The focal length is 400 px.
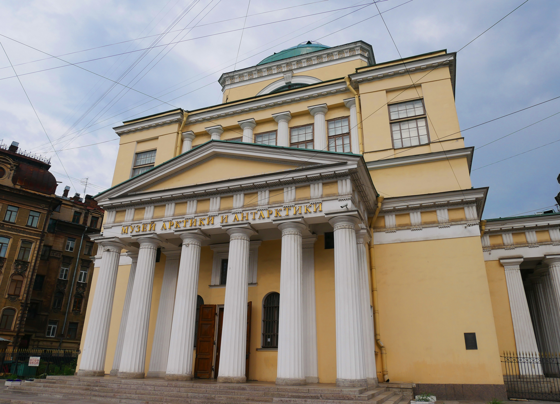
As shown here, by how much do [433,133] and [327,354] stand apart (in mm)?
10175

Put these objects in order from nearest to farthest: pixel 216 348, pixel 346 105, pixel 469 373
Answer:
1. pixel 469 373
2. pixel 216 348
3. pixel 346 105

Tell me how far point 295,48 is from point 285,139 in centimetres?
920

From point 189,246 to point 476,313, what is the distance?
1065 centimetres

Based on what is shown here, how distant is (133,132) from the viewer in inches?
911

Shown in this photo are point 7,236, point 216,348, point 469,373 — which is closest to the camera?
point 469,373

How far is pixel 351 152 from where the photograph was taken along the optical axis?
1875 centimetres

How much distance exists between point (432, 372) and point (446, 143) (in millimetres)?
9085

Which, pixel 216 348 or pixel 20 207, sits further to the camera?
pixel 20 207

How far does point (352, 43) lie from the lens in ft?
72.9

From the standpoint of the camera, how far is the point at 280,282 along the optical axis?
1523 centimetres

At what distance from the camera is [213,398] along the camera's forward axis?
10977 millimetres

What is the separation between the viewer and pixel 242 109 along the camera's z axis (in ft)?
69.7

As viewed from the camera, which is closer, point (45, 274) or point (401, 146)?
point (401, 146)

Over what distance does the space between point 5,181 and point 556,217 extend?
1611 inches

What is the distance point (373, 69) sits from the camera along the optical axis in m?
18.6

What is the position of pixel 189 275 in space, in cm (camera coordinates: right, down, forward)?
(-326, 266, 1446)

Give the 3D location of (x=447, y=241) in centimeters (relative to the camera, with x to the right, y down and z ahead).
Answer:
(645, 152, 1543)

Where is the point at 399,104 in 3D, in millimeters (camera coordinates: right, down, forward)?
(5472, -4467, 18234)

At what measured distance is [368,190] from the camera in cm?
1491

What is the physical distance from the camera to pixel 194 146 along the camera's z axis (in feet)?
73.4

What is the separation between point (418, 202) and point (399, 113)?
450cm

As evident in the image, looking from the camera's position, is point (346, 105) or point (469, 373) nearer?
point (469, 373)
